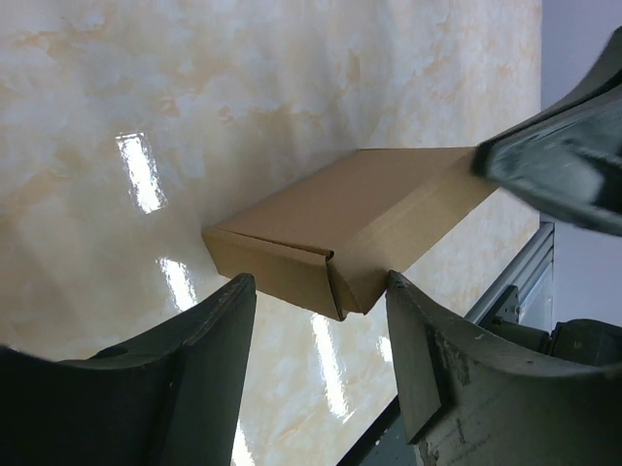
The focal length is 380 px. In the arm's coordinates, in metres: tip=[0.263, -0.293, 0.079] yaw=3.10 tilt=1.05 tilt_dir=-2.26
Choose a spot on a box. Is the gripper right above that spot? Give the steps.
Box: pixel (321, 245)
Where the gripper would land: (318, 282)
Offset right in the picture: about -0.009 m
Offset up in the picture: about 0.017 m
Picture right, in the arm's axes = (cos(yaw), sin(yaw)) = (cos(3.10), sin(3.10)) = (-0.999, 0.042)
Picture up, in the arm's axes = (-sin(yaw), cos(yaw)) = (-0.042, -0.999)
Move = offset right * picture right + offset up * picture up = -0.009 * (-0.999, 0.042) + 0.017 * (-0.042, -0.999) = (0.008, -0.017) m
Target = tip + move = (0.263, -0.293) + (0.008, -0.017) = (0.271, -0.310) m
Distance to move = sqrt(0.008^2 + (-0.017)^2) = 0.019 m
Lined up (within 0.02 m)? 0.019 < 0.02, so yes
